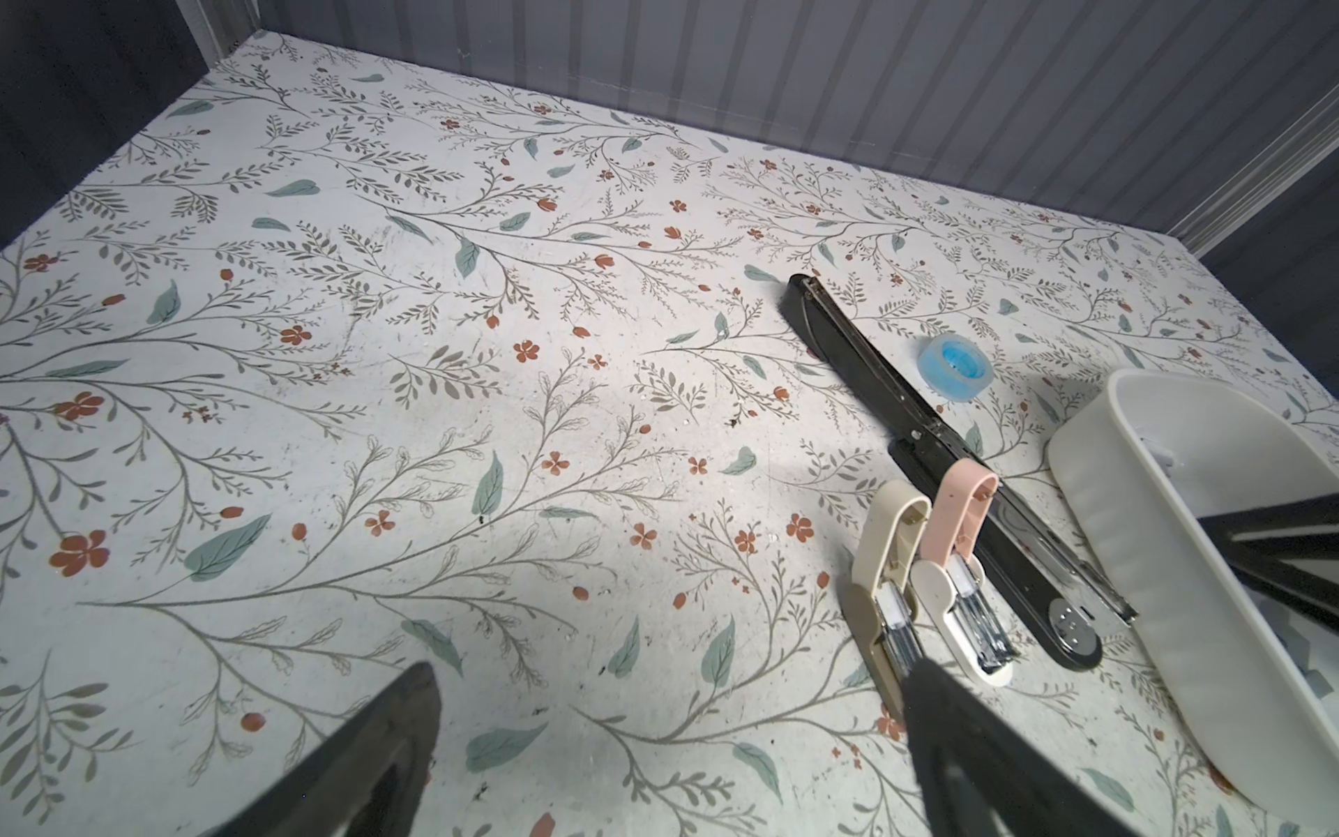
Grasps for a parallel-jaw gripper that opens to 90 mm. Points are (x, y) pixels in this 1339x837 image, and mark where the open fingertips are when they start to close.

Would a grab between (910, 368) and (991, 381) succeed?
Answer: Yes

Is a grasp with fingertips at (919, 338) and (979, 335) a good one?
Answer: No

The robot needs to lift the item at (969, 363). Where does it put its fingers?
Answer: [[914, 340], [988, 405]]

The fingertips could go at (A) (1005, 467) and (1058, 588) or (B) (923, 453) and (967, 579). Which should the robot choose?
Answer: B

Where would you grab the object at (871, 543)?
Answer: [[845, 522], [997, 543]]

